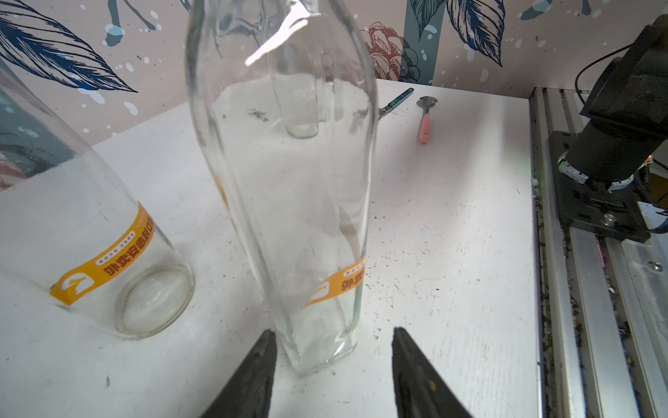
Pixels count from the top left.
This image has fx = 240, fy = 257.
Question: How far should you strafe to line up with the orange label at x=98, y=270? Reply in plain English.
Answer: Should be 5.8 inches to the left.

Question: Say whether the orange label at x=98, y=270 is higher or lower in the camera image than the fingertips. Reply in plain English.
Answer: The orange label at x=98, y=270 is higher in the camera image.

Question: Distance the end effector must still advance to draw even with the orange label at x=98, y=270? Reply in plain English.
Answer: Looks like 2.0 inches.

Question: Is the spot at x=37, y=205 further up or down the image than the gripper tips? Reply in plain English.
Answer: The spot at x=37, y=205 is further up in the image.

